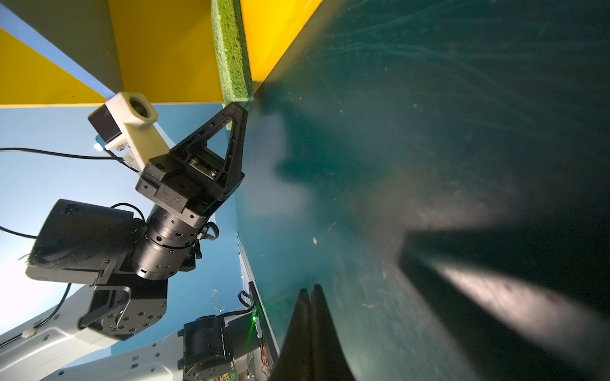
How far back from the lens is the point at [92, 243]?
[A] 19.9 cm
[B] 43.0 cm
A
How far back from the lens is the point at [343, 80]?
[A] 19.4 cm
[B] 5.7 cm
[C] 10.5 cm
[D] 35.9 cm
C
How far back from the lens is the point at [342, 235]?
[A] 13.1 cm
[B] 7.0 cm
A
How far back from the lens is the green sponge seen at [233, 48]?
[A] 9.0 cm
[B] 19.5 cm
B
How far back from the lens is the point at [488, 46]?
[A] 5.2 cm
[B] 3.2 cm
A
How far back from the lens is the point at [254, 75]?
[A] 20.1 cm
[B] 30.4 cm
A
